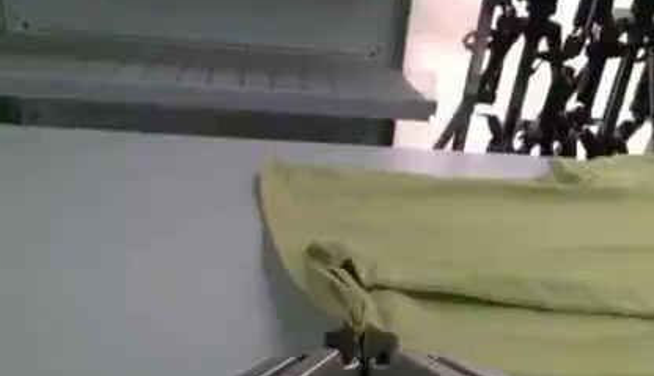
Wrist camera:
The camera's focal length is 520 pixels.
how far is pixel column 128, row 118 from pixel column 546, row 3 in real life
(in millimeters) roughly 954 millimeters
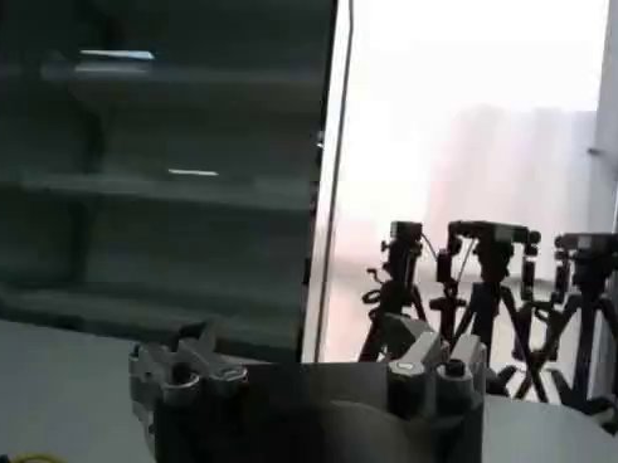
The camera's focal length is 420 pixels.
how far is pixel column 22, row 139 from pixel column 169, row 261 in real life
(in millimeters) roughly 601 millimeters
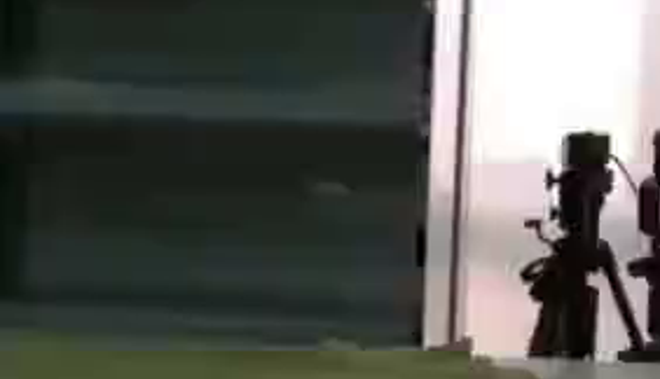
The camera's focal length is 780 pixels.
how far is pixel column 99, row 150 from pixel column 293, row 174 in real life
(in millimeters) roughly 413 millimeters
